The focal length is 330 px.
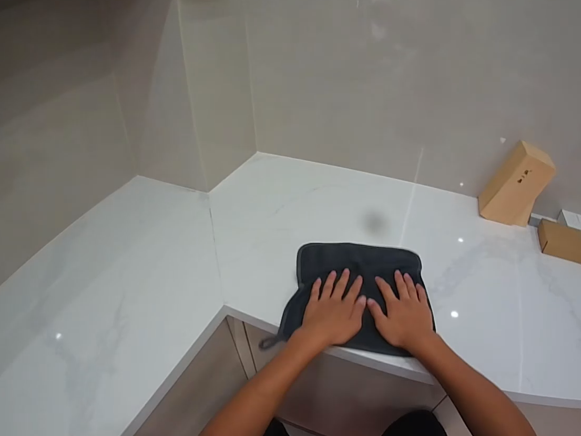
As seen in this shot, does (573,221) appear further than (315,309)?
Yes

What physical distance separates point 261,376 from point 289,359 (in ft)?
0.16

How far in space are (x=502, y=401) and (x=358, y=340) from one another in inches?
10.45

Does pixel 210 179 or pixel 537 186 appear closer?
pixel 537 186

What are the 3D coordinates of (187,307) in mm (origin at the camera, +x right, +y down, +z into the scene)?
(-197, 174, 588)

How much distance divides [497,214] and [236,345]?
2.480 feet

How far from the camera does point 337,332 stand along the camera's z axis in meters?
0.50

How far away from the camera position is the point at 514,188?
684 millimetres

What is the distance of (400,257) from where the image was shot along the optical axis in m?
0.67

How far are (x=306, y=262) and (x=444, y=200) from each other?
0.45 m

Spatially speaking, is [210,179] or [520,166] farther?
[210,179]

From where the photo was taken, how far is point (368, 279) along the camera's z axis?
62.1 centimetres

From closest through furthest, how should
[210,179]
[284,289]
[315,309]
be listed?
[315,309] → [284,289] → [210,179]

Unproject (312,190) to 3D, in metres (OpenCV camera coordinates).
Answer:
(0.060, -0.076, 0.895)

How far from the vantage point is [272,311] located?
0.58 meters

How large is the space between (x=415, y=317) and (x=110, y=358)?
54.8cm

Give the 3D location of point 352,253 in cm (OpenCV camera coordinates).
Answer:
(13.3, 7.5, 68.4)

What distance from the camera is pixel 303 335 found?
1.601ft

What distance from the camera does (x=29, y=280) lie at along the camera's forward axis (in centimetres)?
61.5

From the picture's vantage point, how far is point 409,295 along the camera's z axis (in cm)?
57.6

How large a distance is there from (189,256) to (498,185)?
2.615 ft

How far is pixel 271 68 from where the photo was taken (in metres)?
1.04

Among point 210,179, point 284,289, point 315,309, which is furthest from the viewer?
point 210,179
